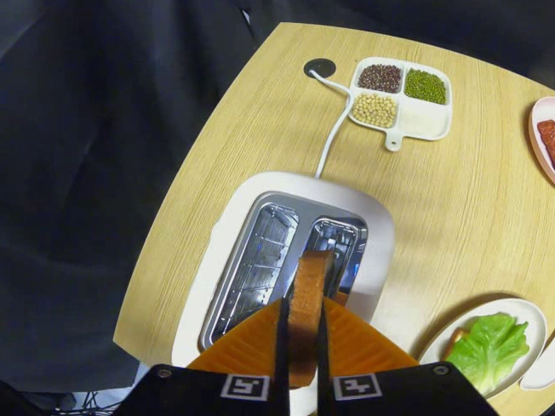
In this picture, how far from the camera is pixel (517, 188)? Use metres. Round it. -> 0.29
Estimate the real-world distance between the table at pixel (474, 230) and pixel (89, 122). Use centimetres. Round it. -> 87
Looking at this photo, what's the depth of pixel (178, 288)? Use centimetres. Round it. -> 39
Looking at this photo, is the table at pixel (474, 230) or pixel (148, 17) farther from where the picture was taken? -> pixel (148, 17)
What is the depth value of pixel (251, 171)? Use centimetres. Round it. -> 41
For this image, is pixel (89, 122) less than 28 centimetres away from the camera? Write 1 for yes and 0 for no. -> 0
